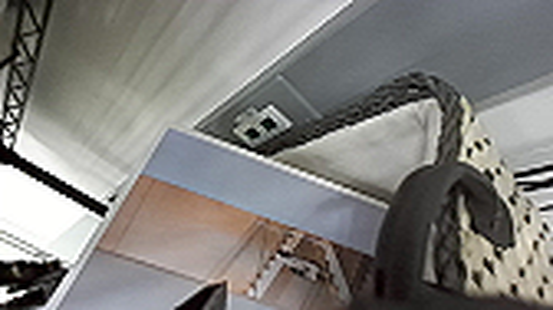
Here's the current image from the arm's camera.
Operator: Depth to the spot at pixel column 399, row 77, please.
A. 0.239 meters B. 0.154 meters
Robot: A
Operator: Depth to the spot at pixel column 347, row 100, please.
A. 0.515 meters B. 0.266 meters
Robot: B
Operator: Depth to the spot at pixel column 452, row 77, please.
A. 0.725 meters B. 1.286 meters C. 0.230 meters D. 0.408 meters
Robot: C
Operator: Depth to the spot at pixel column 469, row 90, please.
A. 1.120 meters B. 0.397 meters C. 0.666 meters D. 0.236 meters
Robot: D
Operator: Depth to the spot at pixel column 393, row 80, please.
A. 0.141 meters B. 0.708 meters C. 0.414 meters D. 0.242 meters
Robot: D
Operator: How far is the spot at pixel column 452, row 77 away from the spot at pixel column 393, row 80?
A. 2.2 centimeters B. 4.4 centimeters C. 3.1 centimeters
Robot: B
